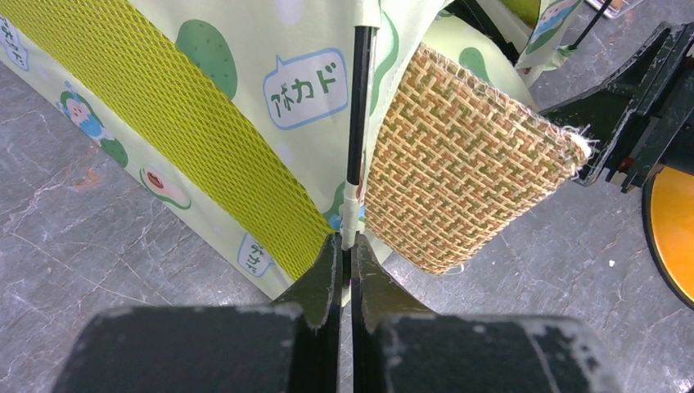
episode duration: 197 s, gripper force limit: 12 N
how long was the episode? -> The episode lasted 197 s.
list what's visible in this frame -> A black gripper, a black and white rod, printed fabric with a yellow-green mesh strip, a woven tan piece, some black hardware, part of an orange round object and a grey floor.
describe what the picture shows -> A black two-fingered gripper is closed around a thin rod in front of cartoon-print fabric with a mesh strip and a woven tan piece, over a grey marbled floor.
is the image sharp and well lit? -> Yes, it's evenly lit and mostly sharp, with the gripper nearest the camera looking a bit soft.
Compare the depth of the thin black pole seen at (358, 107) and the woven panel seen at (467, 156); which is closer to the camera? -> thin black pole
